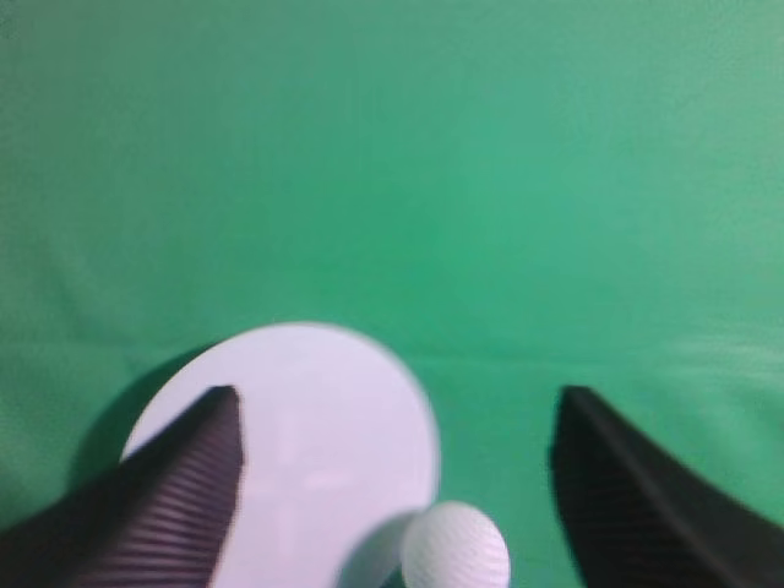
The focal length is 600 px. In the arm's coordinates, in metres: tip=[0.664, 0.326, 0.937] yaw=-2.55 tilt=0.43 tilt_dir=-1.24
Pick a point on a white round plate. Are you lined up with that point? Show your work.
White round plate: at (341, 434)
Going straight down, the gripper lands at: (364, 369)
Gap right in the image ≈ -0.009 m
Gap up in the image ≈ -0.025 m
Image right, in the arm's axes = (cos(yaw), sin(yaw)) = (cos(-2.55), sin(-2.55)) = (-0.830, -0.558)
Image up, in the arm's axes = (-sin(yaw), cos(yaw)) = (0.558, -0.830)
Move = gap right * image right + gap up * image up = -0.009 * (-0.830, -0.558) + (-0.025) * (0.558, -0.830) = (-0.006, 0.026) m
New position = tip + move = (0.664, 0.326) + (-0.006, 0.026) = (0.658, 0.352) m
Distance to move = sqrt((-0.006)^2 + 0.026^2) = 0.027 m
Lined up (within 0.02 m)? 0.027 >= 0.02, so no
